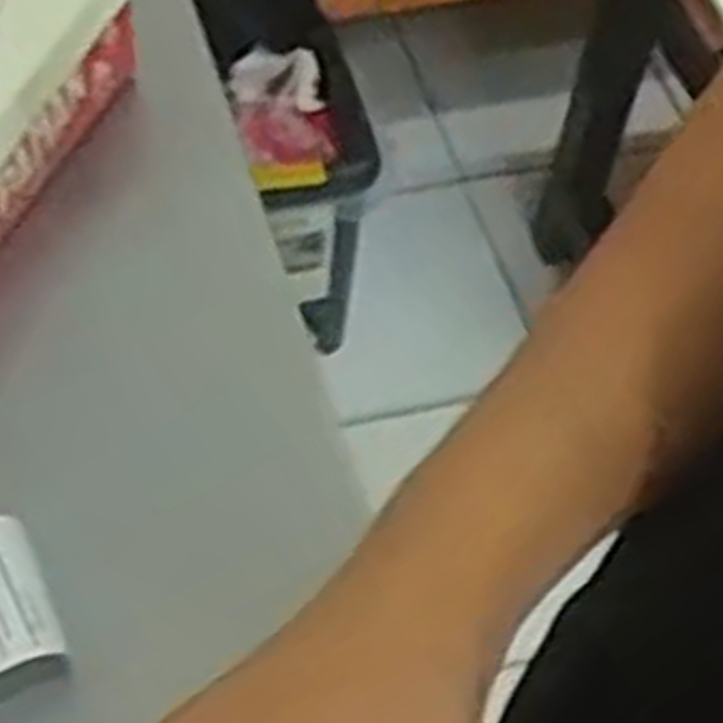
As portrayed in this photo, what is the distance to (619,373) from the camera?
369mm

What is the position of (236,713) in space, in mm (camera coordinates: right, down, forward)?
(-30, 85, 358)

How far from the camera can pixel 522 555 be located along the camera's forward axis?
0.361m

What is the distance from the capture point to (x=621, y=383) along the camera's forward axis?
367 mm

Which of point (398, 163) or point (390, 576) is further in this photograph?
point (398, 163)

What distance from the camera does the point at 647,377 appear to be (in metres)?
0.366

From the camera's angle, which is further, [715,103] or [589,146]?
[589,146]

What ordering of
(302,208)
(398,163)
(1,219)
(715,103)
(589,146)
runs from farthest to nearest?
(398,163) > (589,146) > (302,208) > (1,219) > (715,103)

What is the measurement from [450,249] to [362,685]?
1.455 metres

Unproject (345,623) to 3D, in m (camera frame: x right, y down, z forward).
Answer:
(-0.004, 0.065, 0.368)

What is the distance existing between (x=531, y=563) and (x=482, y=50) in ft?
5.368

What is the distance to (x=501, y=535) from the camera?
0.363 metres

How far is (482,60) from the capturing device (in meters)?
1.923

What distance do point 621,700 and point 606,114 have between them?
1.086 meters

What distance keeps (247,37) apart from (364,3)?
150 millimetres

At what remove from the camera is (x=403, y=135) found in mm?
1831

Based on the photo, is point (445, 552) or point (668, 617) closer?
point (445, 552)

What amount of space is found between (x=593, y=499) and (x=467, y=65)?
5.269 ft

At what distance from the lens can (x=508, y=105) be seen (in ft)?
6.227

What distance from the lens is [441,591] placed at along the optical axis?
1.189ft

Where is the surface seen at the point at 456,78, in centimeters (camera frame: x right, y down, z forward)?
(11.9, -35.5, 189.5)

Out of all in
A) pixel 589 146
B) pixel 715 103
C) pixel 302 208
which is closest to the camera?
pixel 715 103

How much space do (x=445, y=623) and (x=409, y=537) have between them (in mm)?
27
